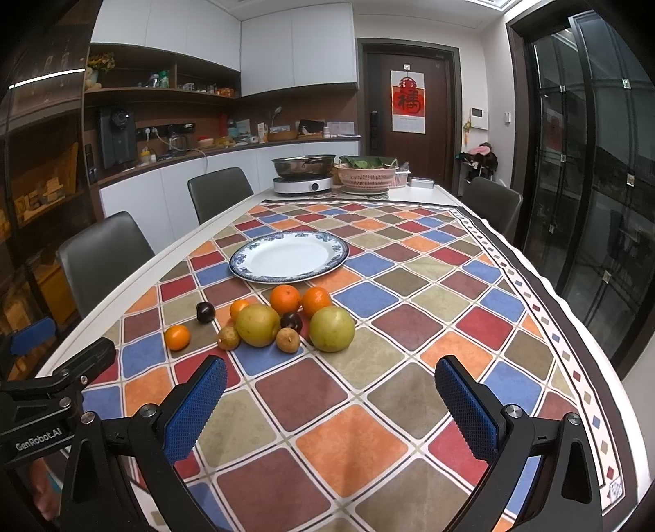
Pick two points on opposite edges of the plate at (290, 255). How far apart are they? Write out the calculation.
Physical span ≈ 21.4 cm
Edges: (230, 265), (348, 248)
Span in the image = √((348 − 230)² + (265 − 248)²) = 119 px
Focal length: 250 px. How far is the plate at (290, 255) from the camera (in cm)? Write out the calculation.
Distance from the camera = focal length × physical span / span in the image = 250 × 21.4 / 119 = 45.0 cm
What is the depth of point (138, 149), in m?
1.083
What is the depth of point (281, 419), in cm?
19.4
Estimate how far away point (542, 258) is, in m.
1.319
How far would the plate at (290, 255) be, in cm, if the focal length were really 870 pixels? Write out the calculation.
Distance from the camera = focal length × physical span / span in the image = 870 × 21.4 / 119 = 156.5 cm
